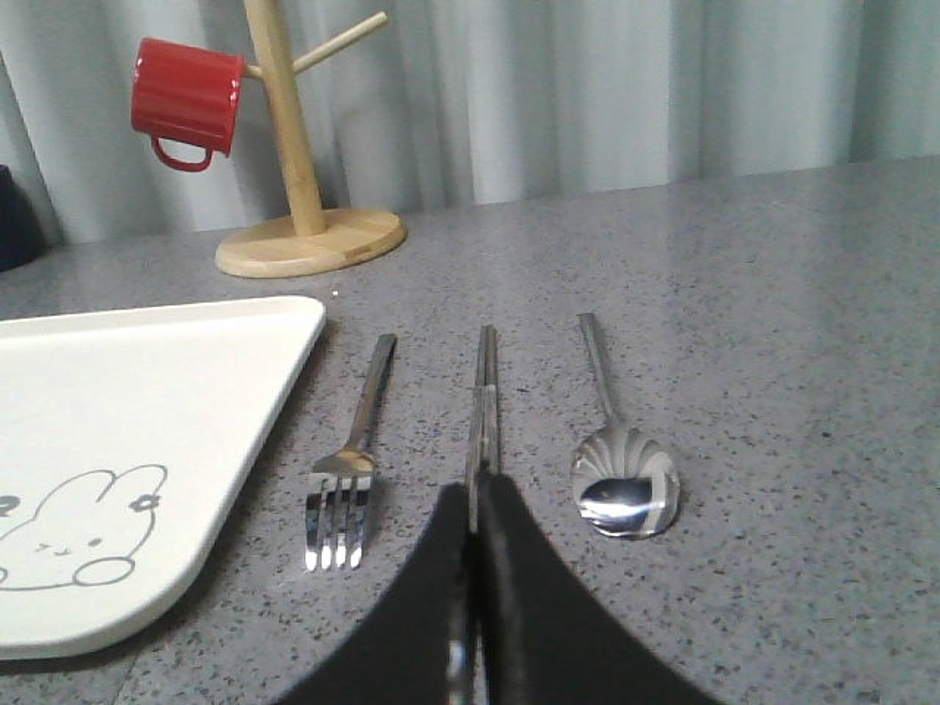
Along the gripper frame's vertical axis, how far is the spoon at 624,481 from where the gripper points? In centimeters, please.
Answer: down by 6.6
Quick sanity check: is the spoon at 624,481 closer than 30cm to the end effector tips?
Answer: Yep.
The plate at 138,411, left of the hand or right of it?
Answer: left
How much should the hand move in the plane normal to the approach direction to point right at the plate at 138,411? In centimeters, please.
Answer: left by 16.4 and down by 8.8
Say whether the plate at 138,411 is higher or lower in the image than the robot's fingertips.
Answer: Higher.
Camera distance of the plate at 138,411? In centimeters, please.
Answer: 35.4
